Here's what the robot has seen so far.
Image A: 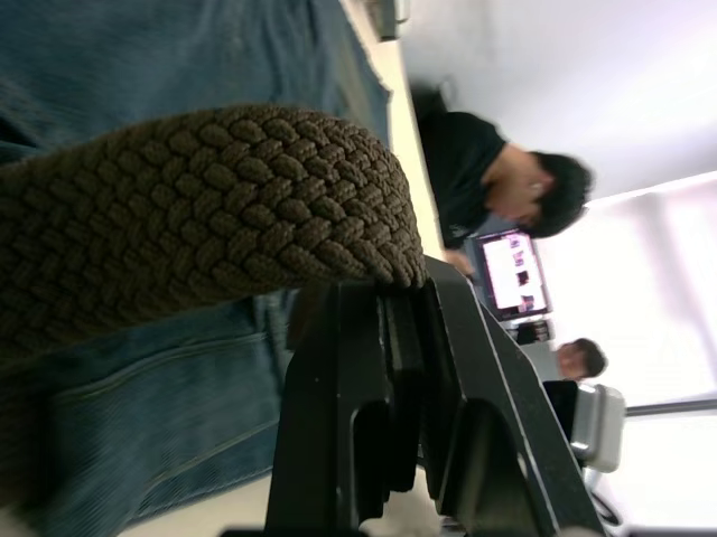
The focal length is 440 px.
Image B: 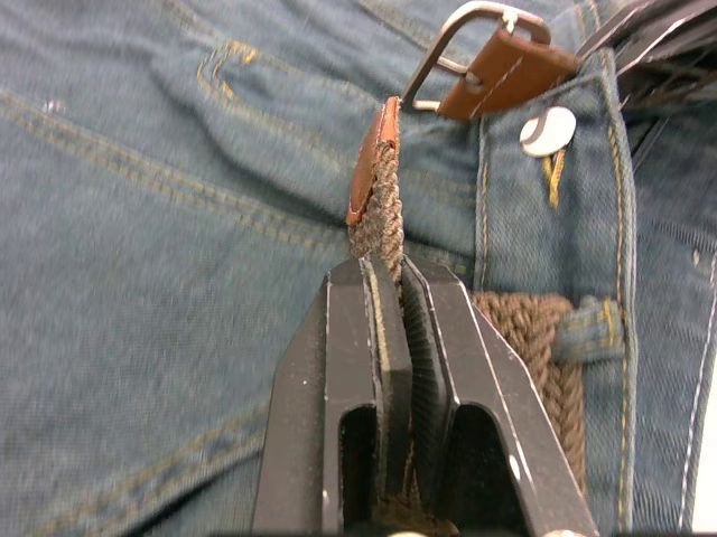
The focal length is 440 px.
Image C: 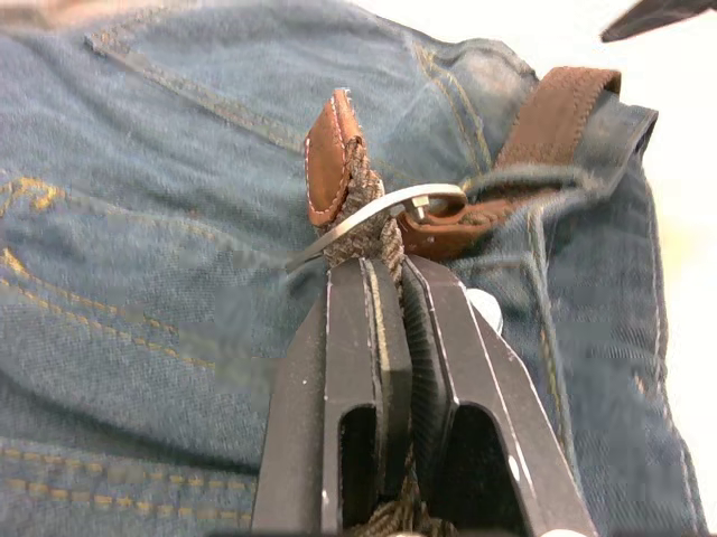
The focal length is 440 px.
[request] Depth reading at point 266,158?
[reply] It's 177 millimetres away.
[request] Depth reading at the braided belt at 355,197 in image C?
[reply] Somewhere near 103 millimetres.
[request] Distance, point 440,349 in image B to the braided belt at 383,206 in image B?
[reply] About 42 millimetres apart.
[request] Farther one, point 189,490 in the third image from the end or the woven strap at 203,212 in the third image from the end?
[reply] It's point 189,490 in the third image from the end.
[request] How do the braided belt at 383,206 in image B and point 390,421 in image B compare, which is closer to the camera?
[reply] The closer one is point 390,421 in image B.
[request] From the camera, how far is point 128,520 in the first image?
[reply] I'd estimate 141 millimetres.
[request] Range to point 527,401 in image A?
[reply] The depth is 61 millimetres.
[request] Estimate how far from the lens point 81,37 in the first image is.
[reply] Its depth is about 153 millimetres.
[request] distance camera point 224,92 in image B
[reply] 175 millimetres.
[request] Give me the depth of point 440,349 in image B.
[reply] I'd say 63 millimetres.
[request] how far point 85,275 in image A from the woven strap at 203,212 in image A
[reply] ~24 millimetres
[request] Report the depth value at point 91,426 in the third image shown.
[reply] About 99 millimetres from the camera.
